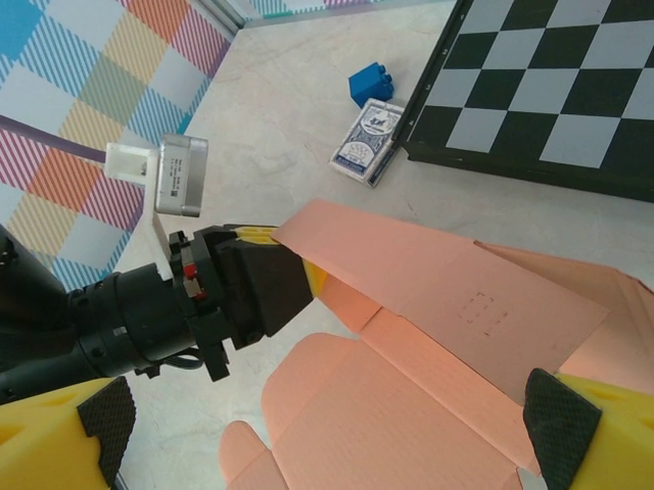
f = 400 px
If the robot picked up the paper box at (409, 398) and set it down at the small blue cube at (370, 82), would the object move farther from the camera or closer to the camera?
Farther.
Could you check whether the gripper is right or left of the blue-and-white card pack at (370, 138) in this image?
Left.
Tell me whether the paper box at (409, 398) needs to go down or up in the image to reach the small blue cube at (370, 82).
Up.
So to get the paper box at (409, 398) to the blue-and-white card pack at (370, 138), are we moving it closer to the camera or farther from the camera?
Farther.
